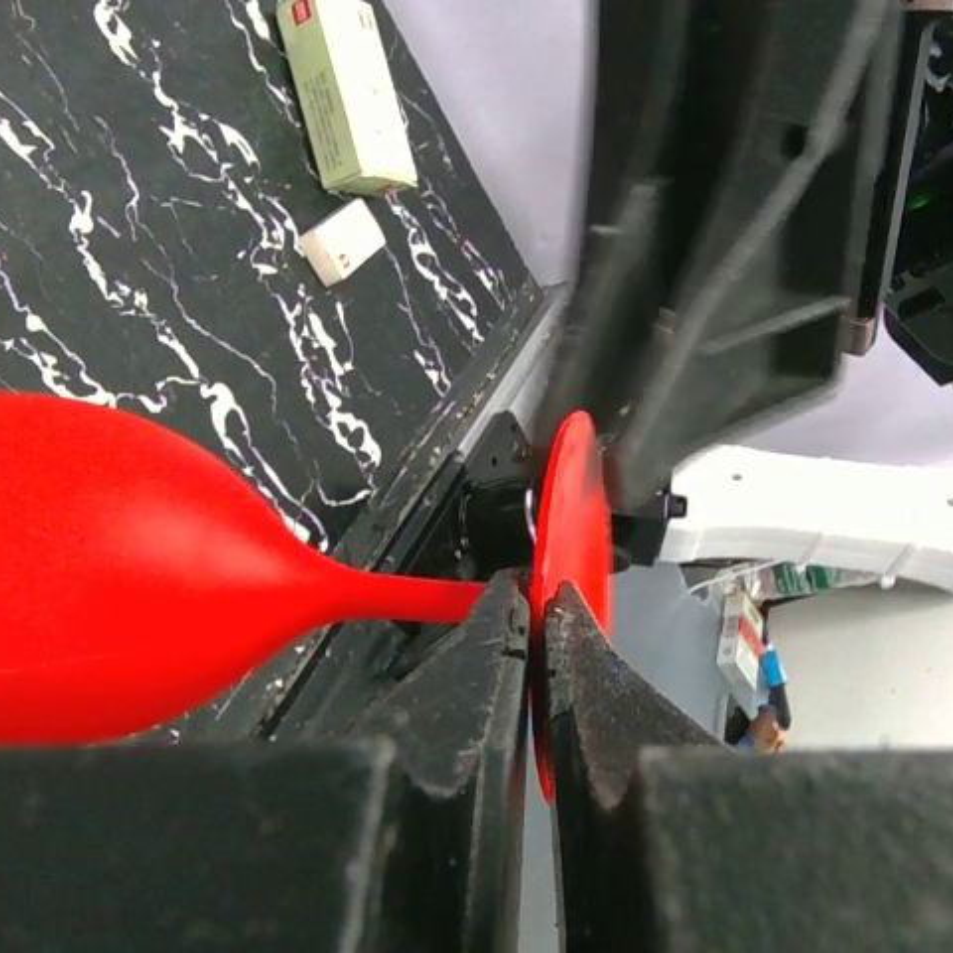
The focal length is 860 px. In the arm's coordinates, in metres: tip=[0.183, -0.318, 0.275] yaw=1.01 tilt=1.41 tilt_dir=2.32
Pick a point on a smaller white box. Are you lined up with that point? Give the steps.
Smaller white box: at (344, 239)
Going straight down, the gripper lands at: (399, 609)
Gap right in the image ≈ 0.161 m, ignoring height (the point only appears left of the landing spot because of the viewpoint)
Gap up in the image ≈ 0.284 m
Image right, in the arm's axes = (cos(yaw), sin(yaw)) = (cos(1.01), sin(1.01)) = (0.532, 0.847)
Image up, in the arm's axes = (-sin(yaw), cos(yaw)) = (-0.847, 0.532)
Move = gap right × image right + gap up × image up = 0.161 × (0.532, 0.847) + 0.284 × (-0.847, 0.532) = (-0.155, 0.287) m
Goal = tip + move = (0.183, -0.318) + (-0.155, 0.287) = (0.028, -0.031) m
Length of the move = √((-0.155)² + 0.287²) = 0.326 m
Lined up (within 0.02 m)? 0.326 ≥ 0.02, so no
